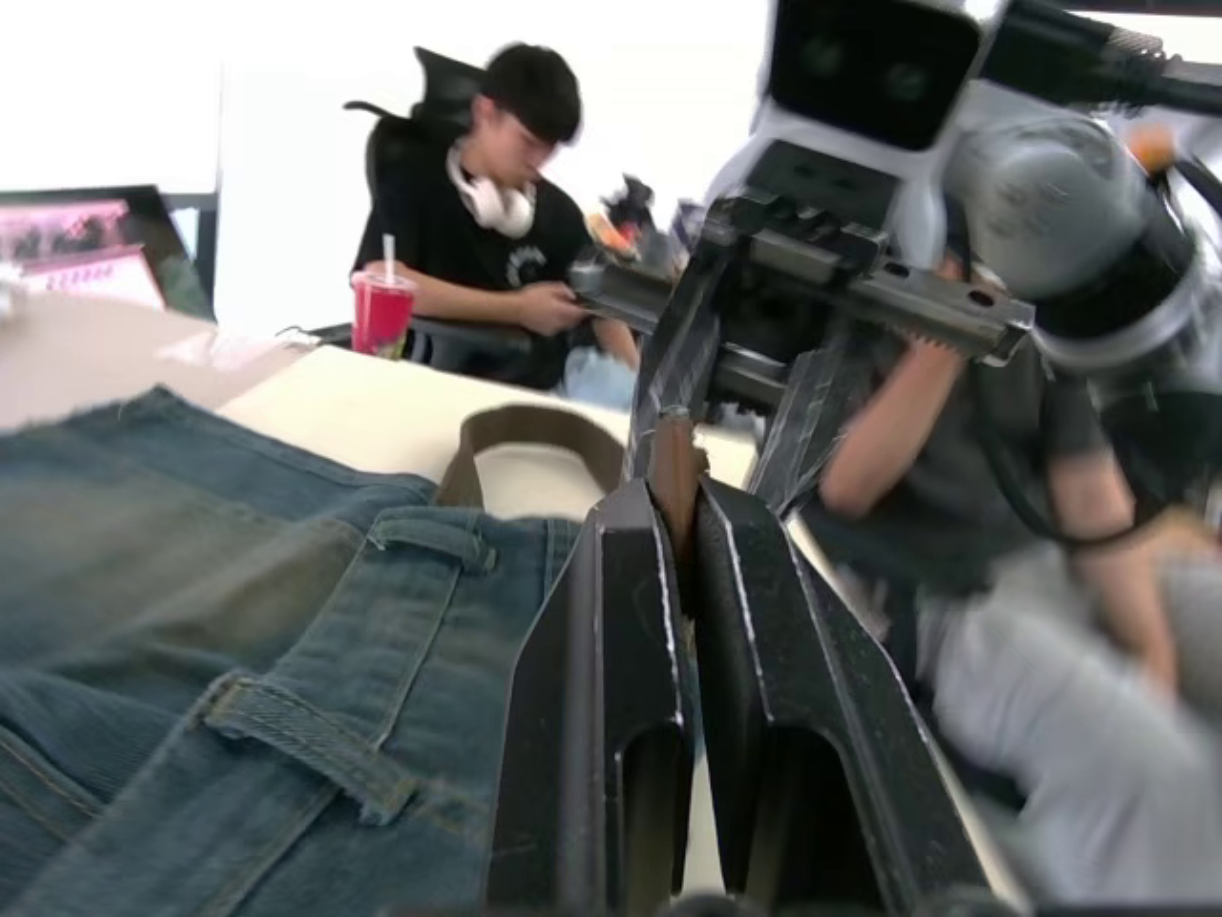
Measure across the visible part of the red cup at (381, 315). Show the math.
Real span ~ 7.3 cm
Edge pixels: (357, 312), (409, 319)
Apparent span = sqrt((409 - 357)**2 + (319 - 312)**2) = 52 px
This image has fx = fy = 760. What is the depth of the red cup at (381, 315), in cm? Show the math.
Distance from the camera = focal length * real span / apparent span = 760 * 7.3 / 52 = 106.7 cm
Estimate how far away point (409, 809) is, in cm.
20.4
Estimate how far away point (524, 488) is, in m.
0.474
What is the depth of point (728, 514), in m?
0.080
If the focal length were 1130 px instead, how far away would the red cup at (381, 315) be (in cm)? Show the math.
Distance from the camera = focal length * real span / apparent span = 1130 * 7.3 / 52 = 158.6 cm
